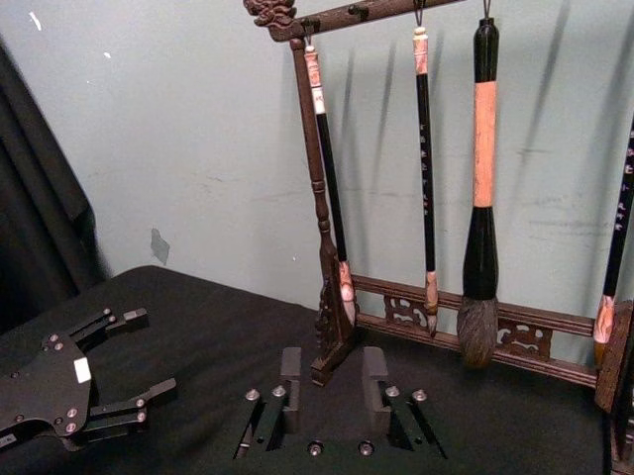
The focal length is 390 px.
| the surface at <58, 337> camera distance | 29cm |
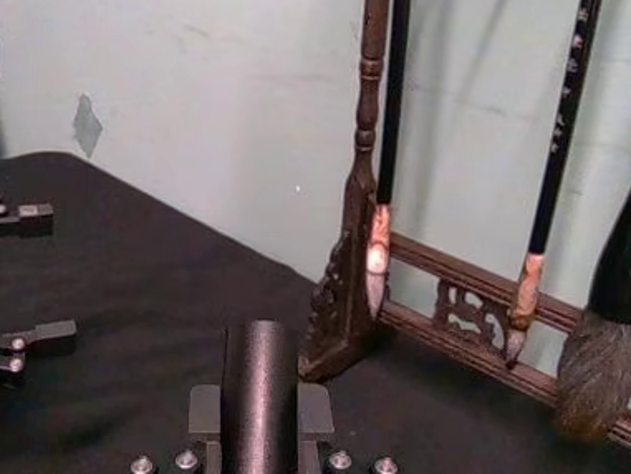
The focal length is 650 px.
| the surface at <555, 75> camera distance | 36cm |
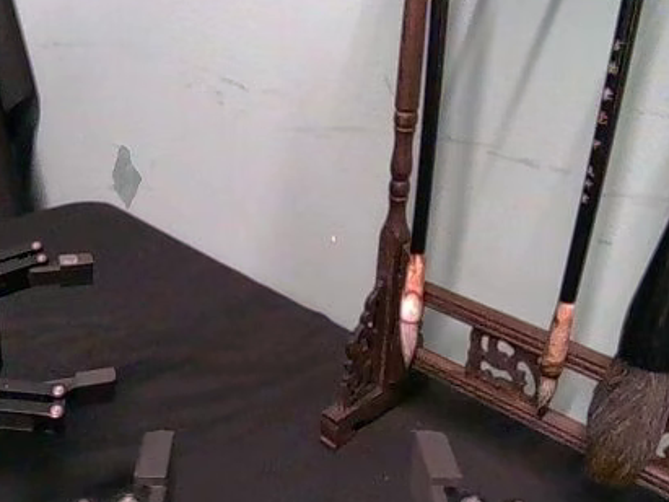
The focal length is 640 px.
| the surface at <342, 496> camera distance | 38cm |
